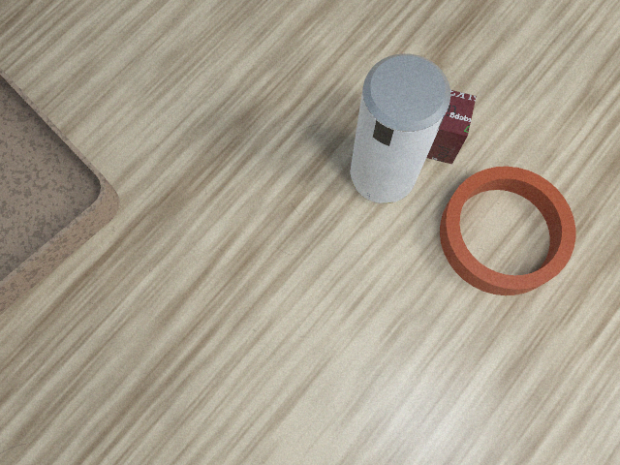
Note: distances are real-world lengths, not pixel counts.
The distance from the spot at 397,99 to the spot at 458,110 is 10.6 cm.
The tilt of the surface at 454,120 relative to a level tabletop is 0°.
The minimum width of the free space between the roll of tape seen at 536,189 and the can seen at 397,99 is 3.0 cm.
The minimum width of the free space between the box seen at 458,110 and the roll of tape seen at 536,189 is 2.1 cm.
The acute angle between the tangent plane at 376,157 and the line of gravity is 0°.
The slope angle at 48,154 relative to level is 0°.
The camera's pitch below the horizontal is 73°.
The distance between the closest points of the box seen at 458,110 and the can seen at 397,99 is 1.1 cm.
